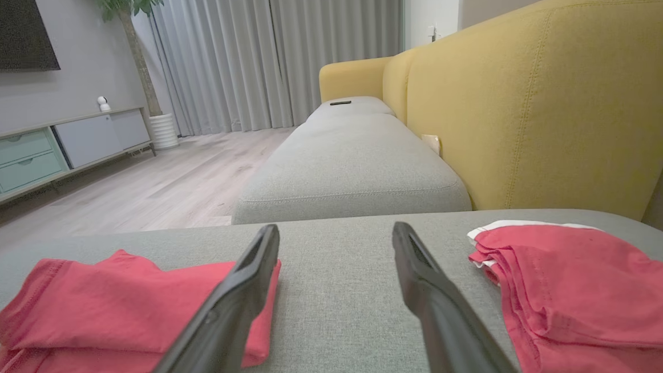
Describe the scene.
A gripper with two dark fingers is held over a grey sofa seat, with folded reddish-pink cloth on either side. The sofa has a yellow back and stretches away toward grey curtains. On the left are a low cabinet and a plant in a white pot on a pale wood-look floor.

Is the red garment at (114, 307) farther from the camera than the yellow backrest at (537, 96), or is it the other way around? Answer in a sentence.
Comparing the red garment at (114, 307) with the yellow backrest at (537, 96), the object at greater depth is the yellow backrest.

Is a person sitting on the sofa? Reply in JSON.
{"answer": "no"}

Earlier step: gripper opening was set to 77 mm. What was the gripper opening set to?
77 mm

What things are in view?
Sofa, folded cloth, curtains, cabinet, potted plant, gripper fingers

